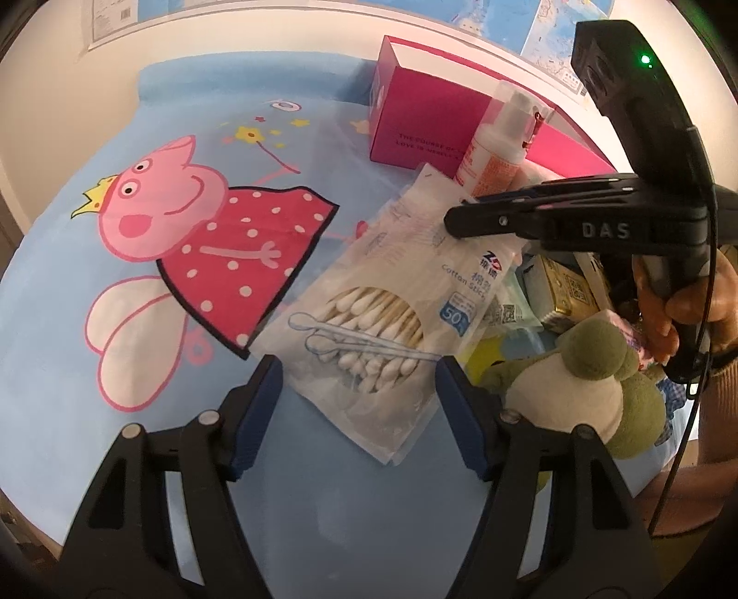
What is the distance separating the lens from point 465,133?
20.5 cm

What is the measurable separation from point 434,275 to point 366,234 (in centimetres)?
4.7

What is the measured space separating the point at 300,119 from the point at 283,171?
0.380 feet

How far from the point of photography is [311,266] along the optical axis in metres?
0.154

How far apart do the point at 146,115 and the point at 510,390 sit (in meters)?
0.473

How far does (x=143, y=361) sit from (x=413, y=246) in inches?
5.91

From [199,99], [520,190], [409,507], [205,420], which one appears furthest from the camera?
[199,99]

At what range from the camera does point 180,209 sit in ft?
0.521

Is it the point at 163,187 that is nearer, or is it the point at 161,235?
the point at 161,235

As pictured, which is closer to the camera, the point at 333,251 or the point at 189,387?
the point at 189,387

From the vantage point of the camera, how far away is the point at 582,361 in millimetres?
83

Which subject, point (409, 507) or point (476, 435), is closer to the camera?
point (476, 435)

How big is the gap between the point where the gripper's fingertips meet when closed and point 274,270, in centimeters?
6.6

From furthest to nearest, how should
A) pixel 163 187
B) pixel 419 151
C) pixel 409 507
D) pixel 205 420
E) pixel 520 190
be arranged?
pixel 419 151
pixel 163 187
pixel 520 190
pixel 409 507
pixel 205 420

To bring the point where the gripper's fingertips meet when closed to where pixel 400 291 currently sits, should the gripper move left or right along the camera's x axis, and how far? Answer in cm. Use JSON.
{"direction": "right", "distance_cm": 2.0}

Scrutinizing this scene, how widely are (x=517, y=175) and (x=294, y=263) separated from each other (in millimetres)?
192

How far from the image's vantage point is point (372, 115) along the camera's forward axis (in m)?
0.265

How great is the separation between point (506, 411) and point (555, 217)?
0.231ft

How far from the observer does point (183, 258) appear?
0.458 feet

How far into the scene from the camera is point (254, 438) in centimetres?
7.6

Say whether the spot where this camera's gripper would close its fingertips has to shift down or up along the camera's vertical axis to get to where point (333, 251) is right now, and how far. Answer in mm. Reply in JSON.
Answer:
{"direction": "up", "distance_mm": 57}

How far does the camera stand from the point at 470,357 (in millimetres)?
142

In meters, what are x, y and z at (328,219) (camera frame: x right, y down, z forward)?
(-0.019, -0.046, 0.179)

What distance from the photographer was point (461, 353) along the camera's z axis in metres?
0.130

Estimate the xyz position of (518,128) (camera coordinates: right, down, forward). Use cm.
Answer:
(11.3, -11.4, 15.2)

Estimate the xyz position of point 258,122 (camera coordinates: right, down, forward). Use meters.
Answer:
(-0.103, -0.175, 0.246)

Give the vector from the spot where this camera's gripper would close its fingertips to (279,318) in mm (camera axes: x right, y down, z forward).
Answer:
(-37, -21, 2)
